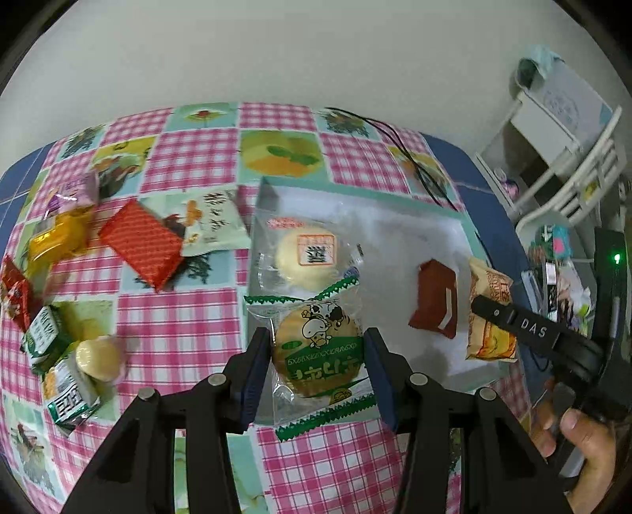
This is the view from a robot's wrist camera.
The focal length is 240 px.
camera-to-point at (497, 186) distance = 48.1 centimetres
distance camera to the point at (274, 85) = 32.5 centimetres
sensor-to-point at (117, 312) distance = 16.7 centimetres
larger camera distance the point at (427, 353) or the point at (166, 114) = the point at (166, 114)
